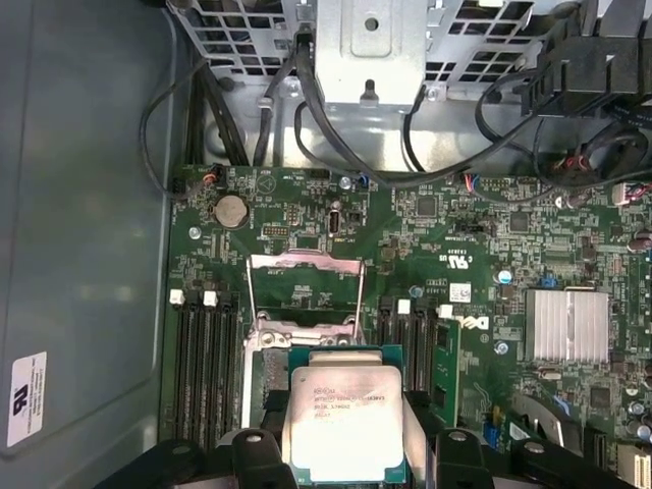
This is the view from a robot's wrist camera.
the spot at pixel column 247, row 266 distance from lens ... 0.25 m
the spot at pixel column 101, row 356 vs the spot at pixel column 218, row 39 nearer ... the spot at pixel column 101, row 356
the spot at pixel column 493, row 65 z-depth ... 0.24 m
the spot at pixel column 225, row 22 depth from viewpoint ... 0.21 m
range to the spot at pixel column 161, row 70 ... 0.24 m
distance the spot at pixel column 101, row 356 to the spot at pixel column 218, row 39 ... 0.18 m
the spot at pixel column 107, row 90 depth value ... 0.19 m
